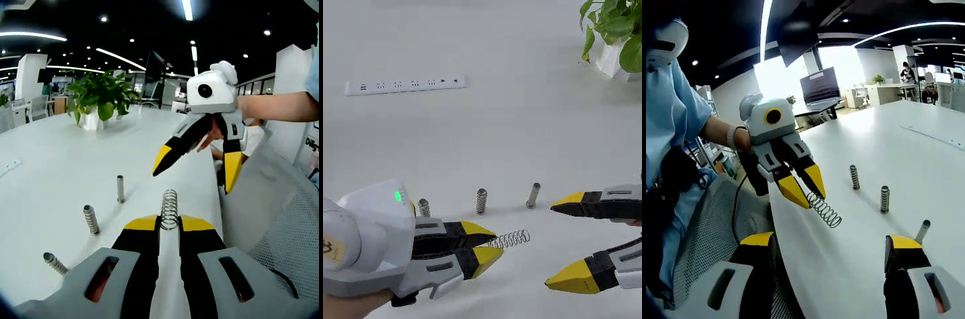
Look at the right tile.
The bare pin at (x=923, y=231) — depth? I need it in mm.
Maybe 114 millimeters.
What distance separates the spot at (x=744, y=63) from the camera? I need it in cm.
Maybe 322.4 centimeters.
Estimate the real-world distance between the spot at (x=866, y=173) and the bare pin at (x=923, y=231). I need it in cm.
I get 22.0 centimeters.
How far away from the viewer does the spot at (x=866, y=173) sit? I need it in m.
That's 0.326 meters.
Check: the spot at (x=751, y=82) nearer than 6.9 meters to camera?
yep
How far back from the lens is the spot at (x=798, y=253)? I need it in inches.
8.1 inches.
